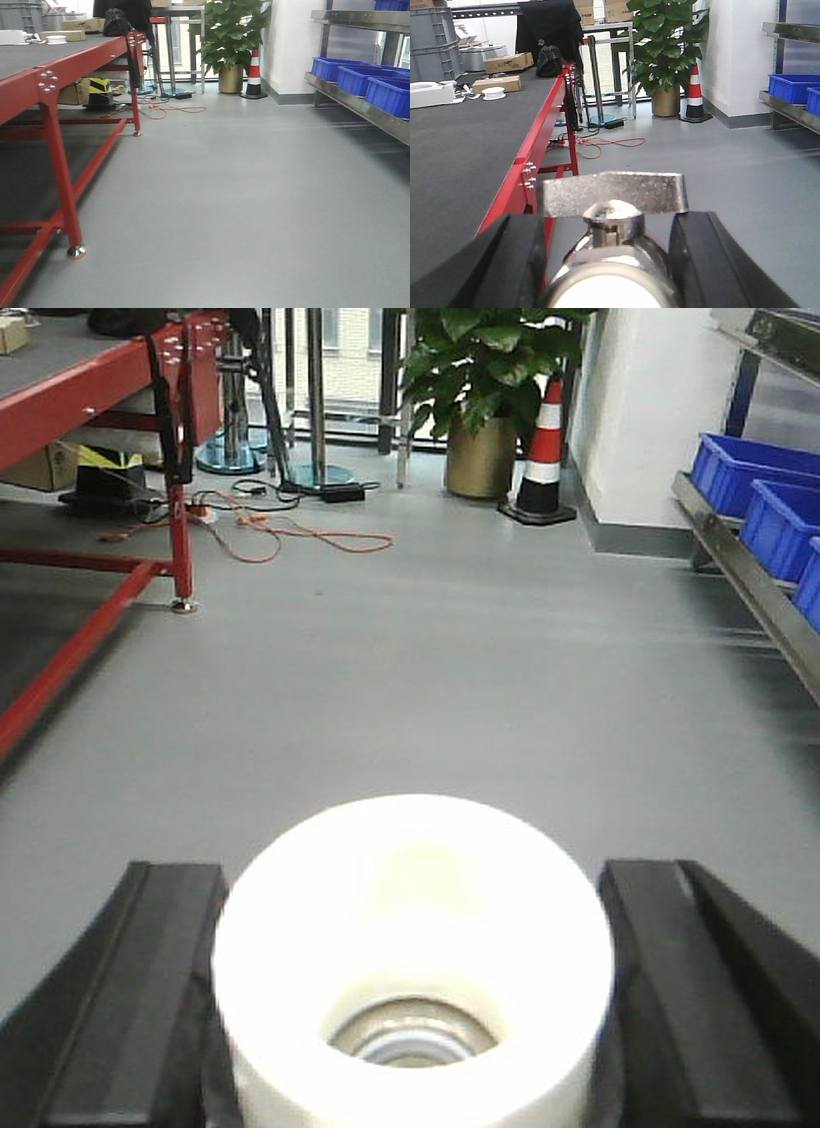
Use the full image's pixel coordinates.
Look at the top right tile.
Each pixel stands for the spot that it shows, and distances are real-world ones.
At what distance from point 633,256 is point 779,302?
1.42 inches

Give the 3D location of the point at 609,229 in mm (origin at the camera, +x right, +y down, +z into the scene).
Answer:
(-2, 22, 108)

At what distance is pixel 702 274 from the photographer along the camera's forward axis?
0.089 m

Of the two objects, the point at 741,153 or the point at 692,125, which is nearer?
the point at 741,153

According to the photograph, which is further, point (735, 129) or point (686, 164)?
point (735, 129)

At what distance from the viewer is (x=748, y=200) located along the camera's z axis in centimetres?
207.2

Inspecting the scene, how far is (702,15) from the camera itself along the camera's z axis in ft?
10.501

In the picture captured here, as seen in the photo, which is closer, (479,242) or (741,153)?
(479,242)

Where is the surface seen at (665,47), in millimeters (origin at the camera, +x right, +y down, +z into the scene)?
(425, -899, 3056)

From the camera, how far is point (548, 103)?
1.537 metres

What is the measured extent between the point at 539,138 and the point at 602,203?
1.111 metres

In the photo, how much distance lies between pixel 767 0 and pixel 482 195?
2584mm

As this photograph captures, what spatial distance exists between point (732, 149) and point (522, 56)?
1.581 meters

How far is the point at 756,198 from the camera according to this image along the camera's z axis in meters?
2.082

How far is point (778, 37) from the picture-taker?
2.532m

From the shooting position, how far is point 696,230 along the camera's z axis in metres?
0.107

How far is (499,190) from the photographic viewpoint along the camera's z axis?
82.3 cm
